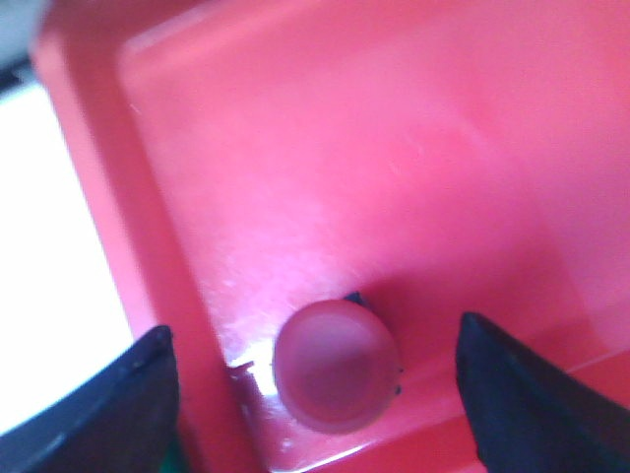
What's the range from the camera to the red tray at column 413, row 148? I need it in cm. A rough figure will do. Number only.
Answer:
22
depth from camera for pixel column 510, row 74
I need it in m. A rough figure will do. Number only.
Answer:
0.22
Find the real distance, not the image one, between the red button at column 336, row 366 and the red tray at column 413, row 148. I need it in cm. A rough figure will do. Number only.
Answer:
12
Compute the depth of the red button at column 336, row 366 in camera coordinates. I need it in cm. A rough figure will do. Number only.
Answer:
14
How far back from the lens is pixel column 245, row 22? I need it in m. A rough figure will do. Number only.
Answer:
0.24
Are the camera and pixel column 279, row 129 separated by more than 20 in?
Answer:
No.
